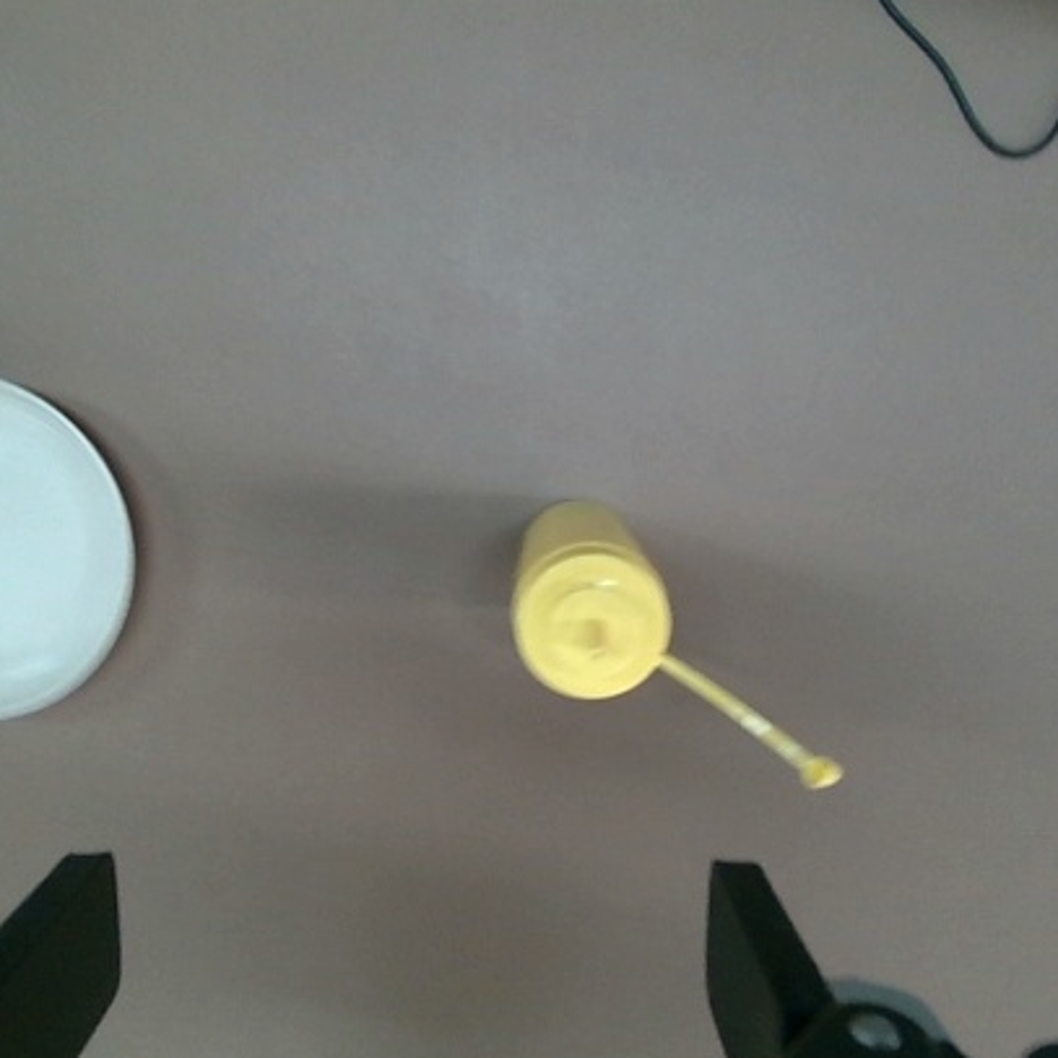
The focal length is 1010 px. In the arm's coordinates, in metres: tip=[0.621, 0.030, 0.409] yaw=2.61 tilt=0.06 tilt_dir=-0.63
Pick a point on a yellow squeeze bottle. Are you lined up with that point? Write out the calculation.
Yellow squeeze bottle: pixel (593, 612)
Spot straight below the gripper: (503, 543)
Error right in the image ≈ 0.042 m
Error up in the image ≈ -0.004 m
Image right, in the arm's axes = (cos(yaw), sin(yaw)) = (cos(2.61), sin(2.61)) = (-0.862, 0.507)
Image up, in the arm's axes = (-sin(yaw), cos(yaw)) = (-0.507, -0.862)
Move = error right × image right + error up × image up = 0.042 × (-0.862, 0.507) + (-0.004) × (-0.507, -0.862) = (-0.034, 0.025) m
Goal = tip + move = (0.621, 0.030) + (-0.034, 0.025) = (0.587, 0.055) m
Distance to move = √((-0.034)² + 0.025²) = 0.042 m
Lined up (within 0.02 m)? 0.042 ≥ 0.02, so no
